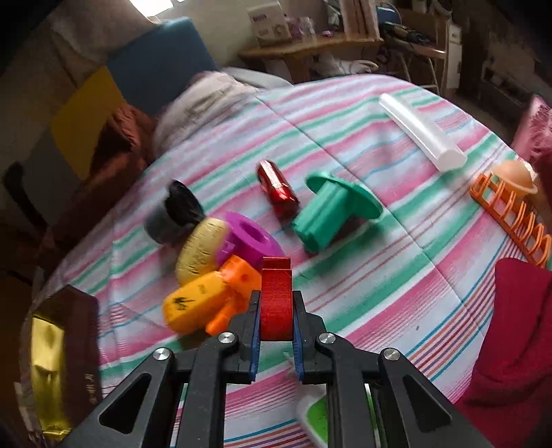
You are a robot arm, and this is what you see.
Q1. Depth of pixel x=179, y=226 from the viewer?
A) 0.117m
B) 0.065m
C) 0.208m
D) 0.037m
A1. C

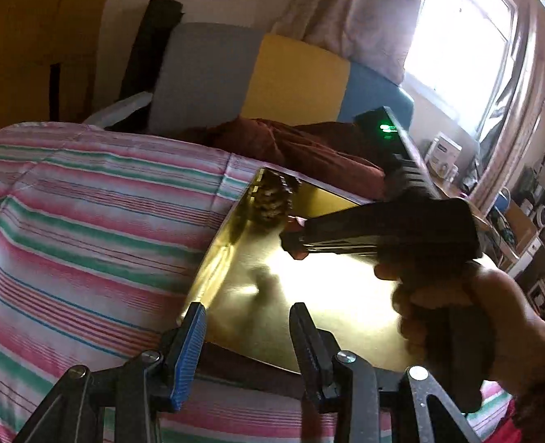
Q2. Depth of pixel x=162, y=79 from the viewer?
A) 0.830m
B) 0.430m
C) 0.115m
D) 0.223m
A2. A

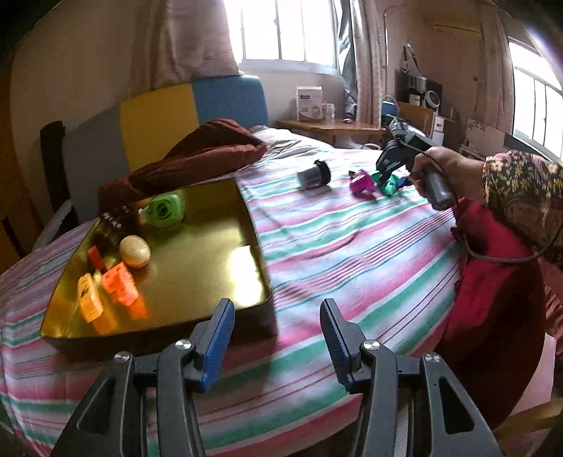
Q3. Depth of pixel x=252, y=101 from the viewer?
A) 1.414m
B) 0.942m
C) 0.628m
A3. B

